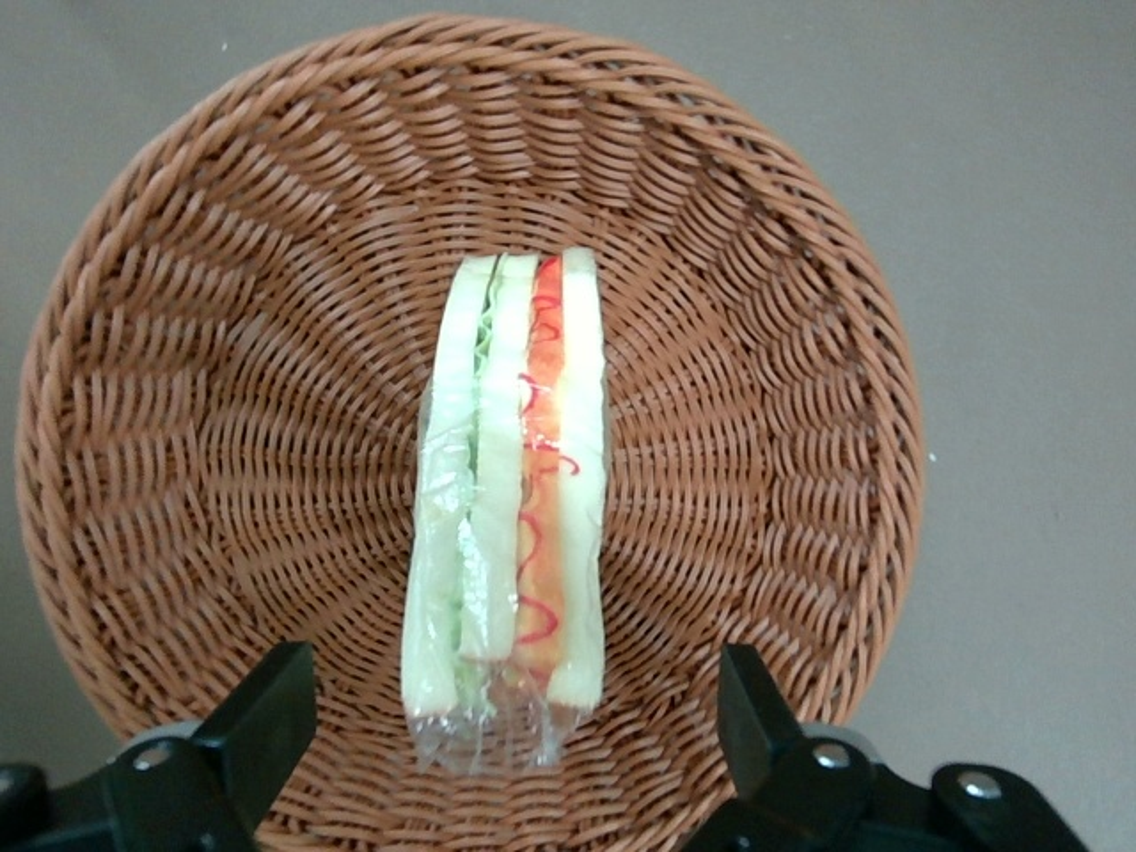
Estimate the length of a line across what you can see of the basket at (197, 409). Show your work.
True size ≈ 28.9 cm
Opposite edges: (16, 433), (922, 433)
Size in the image = 922 − 16 = 906 px
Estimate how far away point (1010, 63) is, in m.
0.266
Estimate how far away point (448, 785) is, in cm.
26.4
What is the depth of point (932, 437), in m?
0.283
